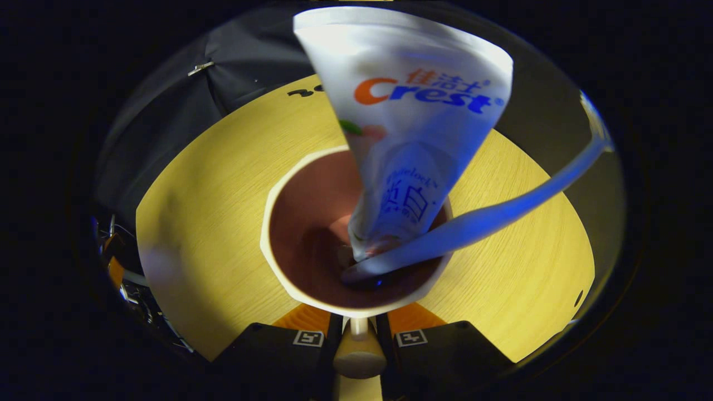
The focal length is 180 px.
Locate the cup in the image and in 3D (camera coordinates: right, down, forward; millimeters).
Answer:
(278, 262), at (-31, 26, 63)

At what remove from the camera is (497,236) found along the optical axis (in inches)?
6.13

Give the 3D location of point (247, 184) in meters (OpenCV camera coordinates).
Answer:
(-0.148, -0.033, 0.205)

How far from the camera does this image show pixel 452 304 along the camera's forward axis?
0.129m

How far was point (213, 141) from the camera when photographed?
0.253 meters

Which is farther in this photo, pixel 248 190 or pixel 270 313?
pixel 248 190

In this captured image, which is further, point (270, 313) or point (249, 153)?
point (249, 153)

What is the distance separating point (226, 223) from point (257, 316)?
0.133 metres

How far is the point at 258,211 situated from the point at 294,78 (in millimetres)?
574

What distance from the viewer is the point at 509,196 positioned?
0.176m

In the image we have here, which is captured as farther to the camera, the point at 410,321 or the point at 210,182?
the point at 210,182

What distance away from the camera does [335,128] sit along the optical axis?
24.5cm

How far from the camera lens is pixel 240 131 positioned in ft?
0.866

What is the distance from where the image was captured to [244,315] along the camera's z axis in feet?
0.426

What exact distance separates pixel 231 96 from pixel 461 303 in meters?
0.928

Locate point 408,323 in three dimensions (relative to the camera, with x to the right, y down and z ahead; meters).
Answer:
(0.027, 0.071, 0.072)

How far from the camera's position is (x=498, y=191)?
181 millimetres

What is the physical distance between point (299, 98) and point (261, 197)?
27.2 centimetres

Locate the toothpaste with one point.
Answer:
(412, 127)
